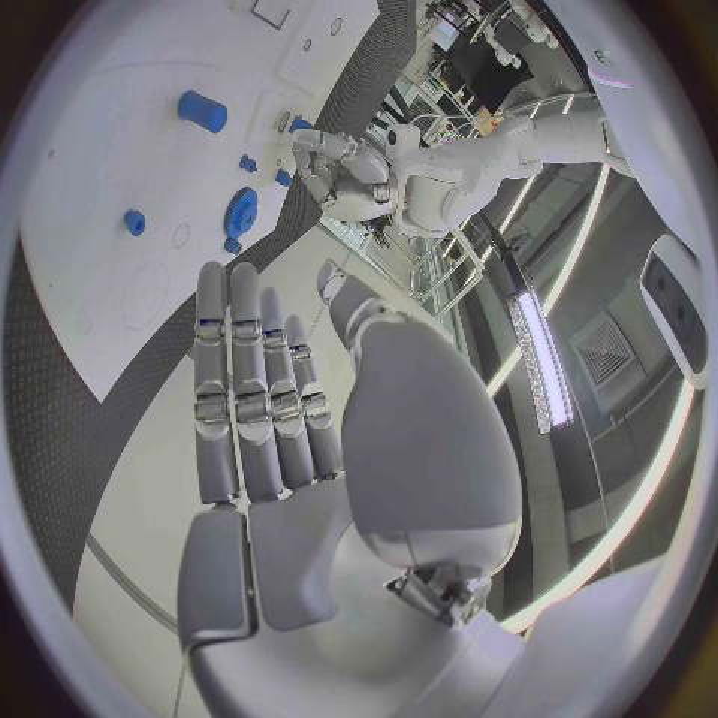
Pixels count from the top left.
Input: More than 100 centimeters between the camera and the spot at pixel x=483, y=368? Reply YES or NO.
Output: YES.
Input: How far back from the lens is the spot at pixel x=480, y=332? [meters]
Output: Maybe 2.524 meters.
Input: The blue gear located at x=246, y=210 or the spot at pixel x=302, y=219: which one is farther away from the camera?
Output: The spot at pixel x=302, y=219 is the farther one.
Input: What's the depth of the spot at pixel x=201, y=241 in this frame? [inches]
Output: That's 7.6 inches.
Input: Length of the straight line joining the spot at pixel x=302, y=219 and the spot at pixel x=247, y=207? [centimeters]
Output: Estimated: 37.6 centimeters.
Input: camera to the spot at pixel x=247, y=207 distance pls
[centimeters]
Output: About 22.6 centimeters.
